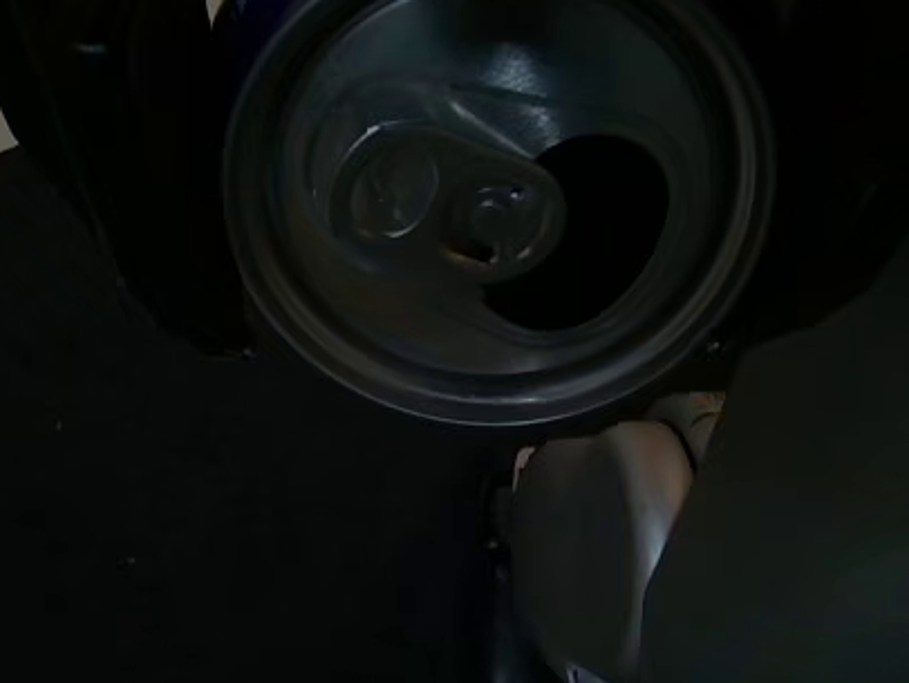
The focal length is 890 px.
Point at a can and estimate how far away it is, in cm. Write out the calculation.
Position in the image: (500, 144)
Edge pixels: (225, 161), (773, 161)
Span in the image = 773 − 225 = 548 px
Actual span ≈ 4.9 cm
Depth = focal length × actual span / span in the image = 890 × 4.9 / 548 = 8.0 cm
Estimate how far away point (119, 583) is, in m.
0.57
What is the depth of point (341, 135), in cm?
7.8
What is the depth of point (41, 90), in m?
0.07
